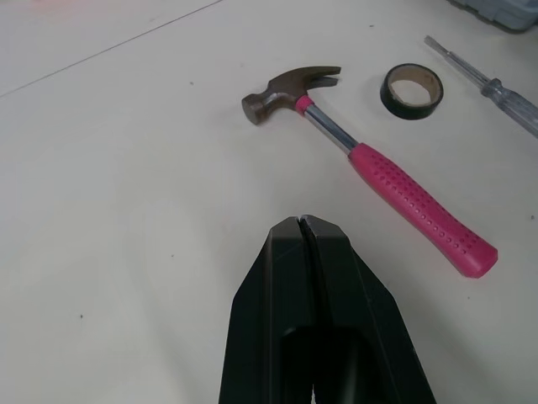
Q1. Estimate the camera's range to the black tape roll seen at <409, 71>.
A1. Maybe 23.4 centimetres.

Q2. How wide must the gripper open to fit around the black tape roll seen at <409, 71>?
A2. Something like 3.9 centimetres.

